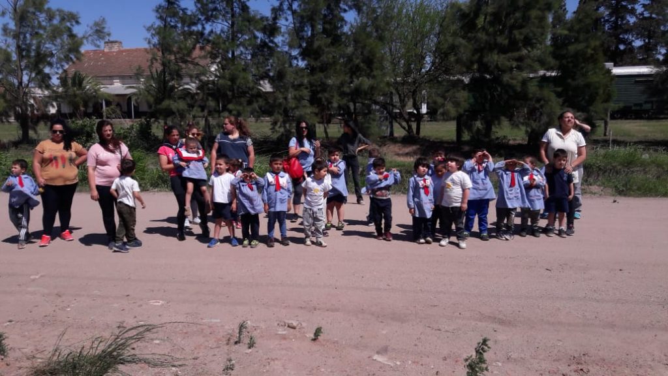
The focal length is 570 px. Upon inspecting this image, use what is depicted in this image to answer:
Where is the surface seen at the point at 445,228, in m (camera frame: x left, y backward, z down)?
(-1.49, -7.56, 0.54)

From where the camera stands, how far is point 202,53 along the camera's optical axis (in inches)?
674

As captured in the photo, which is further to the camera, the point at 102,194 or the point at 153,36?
the point at 153,36

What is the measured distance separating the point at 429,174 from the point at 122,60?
36467 mm

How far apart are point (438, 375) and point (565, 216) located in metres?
5.60

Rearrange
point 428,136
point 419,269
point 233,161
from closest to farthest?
point 419,269
point 233,161
point 428,136

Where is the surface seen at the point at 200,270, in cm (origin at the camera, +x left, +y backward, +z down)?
(152, -646, 94)

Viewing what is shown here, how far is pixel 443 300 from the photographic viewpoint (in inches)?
214

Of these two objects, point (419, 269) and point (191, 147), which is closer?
point (419, 269)

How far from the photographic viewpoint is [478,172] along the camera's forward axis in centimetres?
793

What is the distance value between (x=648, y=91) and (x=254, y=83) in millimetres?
14248

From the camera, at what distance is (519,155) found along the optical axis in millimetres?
17922

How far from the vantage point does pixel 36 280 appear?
6176 mm

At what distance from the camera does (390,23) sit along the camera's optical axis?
726 inches

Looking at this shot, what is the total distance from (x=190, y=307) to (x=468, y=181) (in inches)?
156

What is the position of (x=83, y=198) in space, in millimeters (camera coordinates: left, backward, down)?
(5188, -11711, 209)

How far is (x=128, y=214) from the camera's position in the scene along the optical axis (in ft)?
23.8

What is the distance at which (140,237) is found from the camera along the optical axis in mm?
8078

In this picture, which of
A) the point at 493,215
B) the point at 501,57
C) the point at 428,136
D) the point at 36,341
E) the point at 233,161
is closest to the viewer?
the point at 36,341

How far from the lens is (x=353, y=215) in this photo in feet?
31.3

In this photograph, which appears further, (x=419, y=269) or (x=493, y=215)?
(x=493, y=215)

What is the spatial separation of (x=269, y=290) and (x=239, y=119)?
3836 mm

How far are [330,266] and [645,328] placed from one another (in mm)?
3211
